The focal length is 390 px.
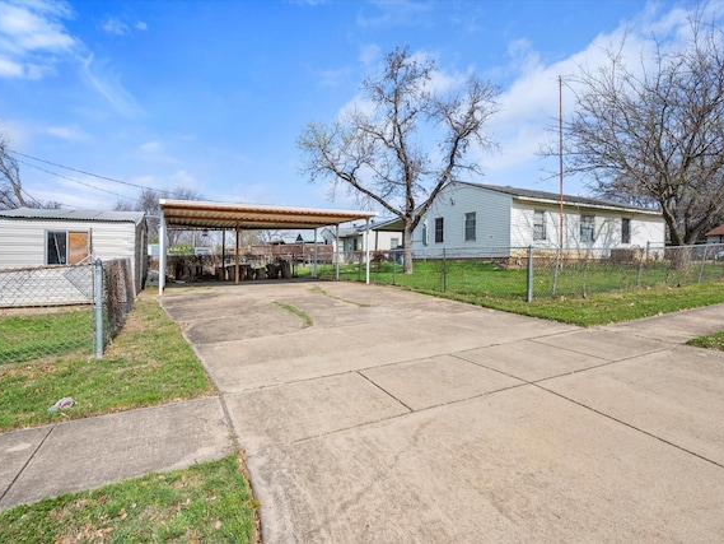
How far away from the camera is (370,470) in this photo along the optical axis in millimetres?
2493

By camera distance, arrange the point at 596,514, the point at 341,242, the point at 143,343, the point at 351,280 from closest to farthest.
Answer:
1. the point at 596,514
2. the point at 143,343
3. the point at 351,280
4. the point at 341,242

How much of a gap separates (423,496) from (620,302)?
8.72 meters

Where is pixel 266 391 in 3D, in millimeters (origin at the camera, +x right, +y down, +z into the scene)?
(-950, 1197, 3915)

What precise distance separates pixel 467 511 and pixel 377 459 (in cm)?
71

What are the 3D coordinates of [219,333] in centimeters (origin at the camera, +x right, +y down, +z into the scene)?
(-241, 103, 665)

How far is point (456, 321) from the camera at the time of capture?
287 inches

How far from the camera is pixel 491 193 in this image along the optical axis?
757 inches

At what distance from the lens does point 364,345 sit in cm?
565

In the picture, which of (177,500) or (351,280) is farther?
(351,280)

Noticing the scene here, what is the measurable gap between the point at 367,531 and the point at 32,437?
8.98ft

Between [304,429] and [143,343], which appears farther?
[143,343]

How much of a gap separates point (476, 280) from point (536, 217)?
7.82 m

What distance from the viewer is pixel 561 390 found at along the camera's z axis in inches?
148

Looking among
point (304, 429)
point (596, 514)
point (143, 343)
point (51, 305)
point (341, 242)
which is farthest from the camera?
point (341, 242)

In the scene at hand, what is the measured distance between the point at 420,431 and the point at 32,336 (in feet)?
22.5

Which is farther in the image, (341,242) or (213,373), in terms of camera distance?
(341,242)

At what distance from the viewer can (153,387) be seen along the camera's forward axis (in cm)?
393

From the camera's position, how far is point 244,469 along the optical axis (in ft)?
8.34

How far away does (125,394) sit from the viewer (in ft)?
12.4

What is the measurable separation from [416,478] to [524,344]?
12.2 feet

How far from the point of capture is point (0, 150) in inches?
1176

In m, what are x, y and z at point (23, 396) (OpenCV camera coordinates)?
(-3.21, 1.19, 3.77)
